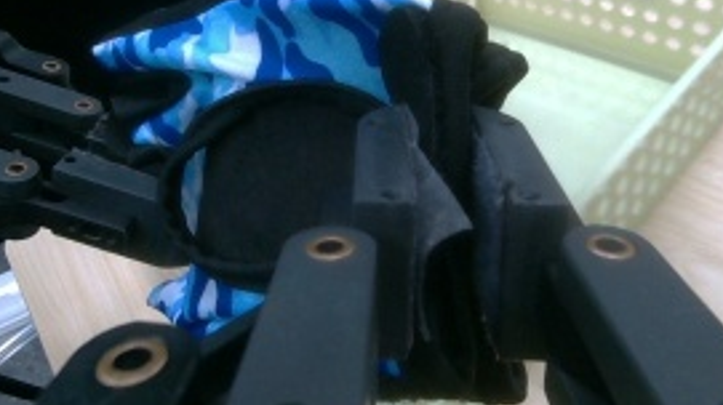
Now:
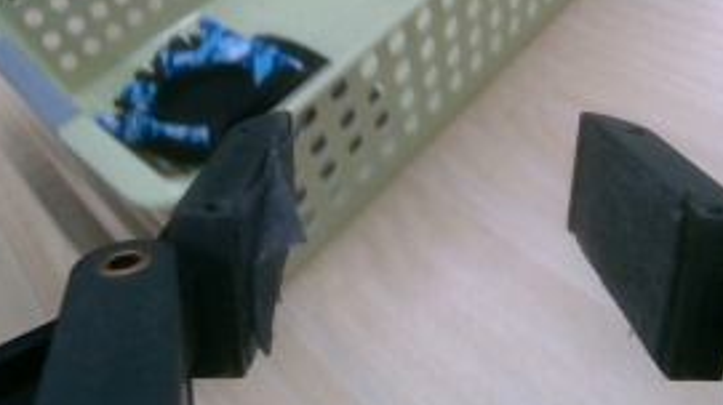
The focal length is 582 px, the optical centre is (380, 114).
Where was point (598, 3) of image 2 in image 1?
out of view
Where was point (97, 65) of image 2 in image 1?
hidden
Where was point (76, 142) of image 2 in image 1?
hidden
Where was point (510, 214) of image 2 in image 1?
hidden
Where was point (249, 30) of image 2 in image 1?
hidden
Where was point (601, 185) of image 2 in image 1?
on the gripper
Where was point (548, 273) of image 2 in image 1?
out of view
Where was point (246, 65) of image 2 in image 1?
hidden
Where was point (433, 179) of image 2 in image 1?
hidden
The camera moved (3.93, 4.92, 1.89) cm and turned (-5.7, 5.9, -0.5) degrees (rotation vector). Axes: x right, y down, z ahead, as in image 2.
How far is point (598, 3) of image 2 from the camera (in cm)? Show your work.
In image 1: out of view, so can't triangulate
Depth ≈ 30.6 cm
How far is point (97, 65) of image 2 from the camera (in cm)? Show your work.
In image 1: hidden, so can't triangulate
Depth ≈ 34.2 cm
